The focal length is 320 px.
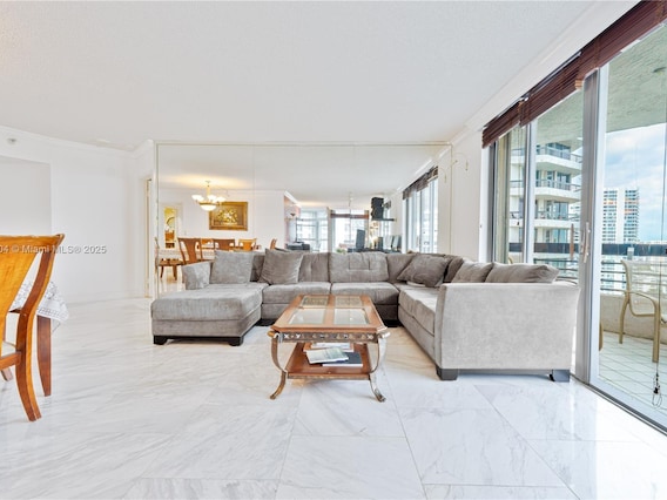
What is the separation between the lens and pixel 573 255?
2340mm

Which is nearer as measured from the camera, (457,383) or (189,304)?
(457,383)

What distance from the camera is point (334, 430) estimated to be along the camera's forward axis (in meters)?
1.63

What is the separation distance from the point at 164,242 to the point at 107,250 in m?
0.95

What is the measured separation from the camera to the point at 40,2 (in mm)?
1901

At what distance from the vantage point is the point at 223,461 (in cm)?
140

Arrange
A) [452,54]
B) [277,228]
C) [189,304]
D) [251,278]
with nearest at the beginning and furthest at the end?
[452,54] < [189,304] < [251,278] < [277,228]

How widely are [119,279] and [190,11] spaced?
15.1 feet

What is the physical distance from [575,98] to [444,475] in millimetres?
2848

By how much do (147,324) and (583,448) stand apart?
4.00 meters

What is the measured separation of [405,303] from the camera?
322 cm

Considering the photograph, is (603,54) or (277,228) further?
(277,228)

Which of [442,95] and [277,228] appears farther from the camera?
[277,228]

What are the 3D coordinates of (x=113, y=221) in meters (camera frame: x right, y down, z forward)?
(-3.59, -0.47, 5.11)

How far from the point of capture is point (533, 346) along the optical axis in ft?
7.21

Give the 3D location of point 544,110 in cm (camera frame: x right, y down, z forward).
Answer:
(177, -117, 266)

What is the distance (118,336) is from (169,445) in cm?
221

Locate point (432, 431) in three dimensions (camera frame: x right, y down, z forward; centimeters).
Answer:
(51, 93, 162)

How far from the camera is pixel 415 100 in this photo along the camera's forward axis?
3.19m

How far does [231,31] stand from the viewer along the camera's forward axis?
2.14 m

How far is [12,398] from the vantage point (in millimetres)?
1939

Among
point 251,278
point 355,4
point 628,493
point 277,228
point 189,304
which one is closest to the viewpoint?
point 628,493

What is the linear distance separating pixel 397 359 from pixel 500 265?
1.19 m
